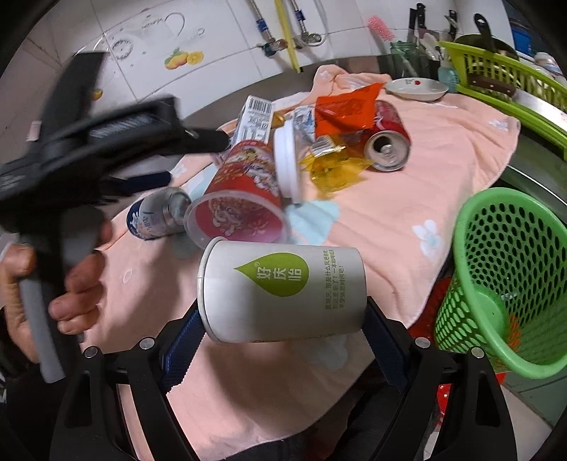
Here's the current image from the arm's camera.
camera range to the red can at pixel (386,143): 20.6 centimeters
the white paper cup at pixel (257,292) camera distance: 9.7 centimeters
estimated width of the white paper cup at pixel (257,292): 4.9 centimeters
